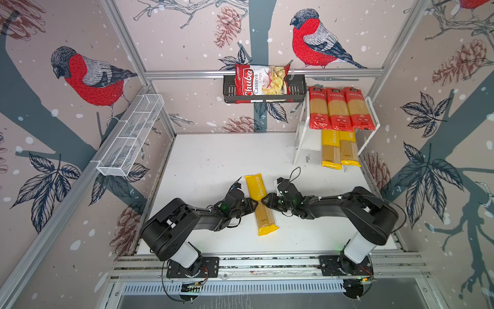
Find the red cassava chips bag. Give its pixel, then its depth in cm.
(268, 80), 88.6 cm
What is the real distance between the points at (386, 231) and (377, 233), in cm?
2.8
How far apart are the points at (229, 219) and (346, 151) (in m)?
0.63
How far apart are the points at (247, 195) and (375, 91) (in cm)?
88.7
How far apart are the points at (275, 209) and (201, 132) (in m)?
0.74
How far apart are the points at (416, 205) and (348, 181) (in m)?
0.29
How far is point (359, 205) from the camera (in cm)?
53.4
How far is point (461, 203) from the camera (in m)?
0.60
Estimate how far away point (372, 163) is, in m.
1.07
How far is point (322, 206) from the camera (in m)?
0.60
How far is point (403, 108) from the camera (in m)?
0.83
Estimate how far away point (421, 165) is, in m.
0.75
